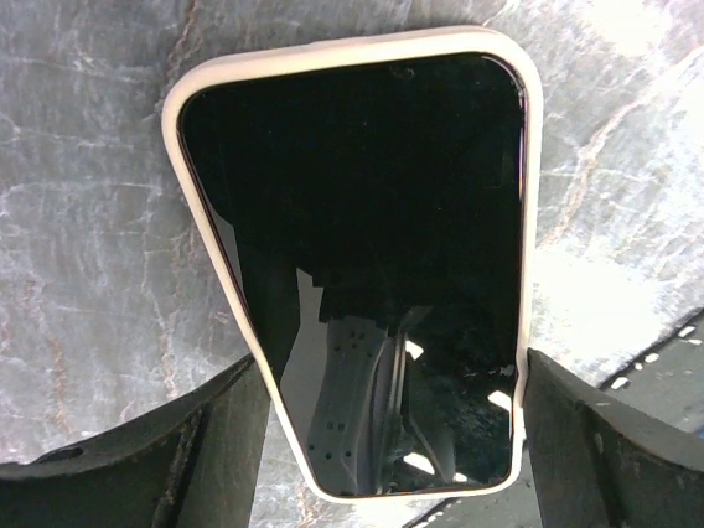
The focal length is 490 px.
> Could a parallel gripper set to 5 cm close around the phone at (360, 174)? (Y/N)
N
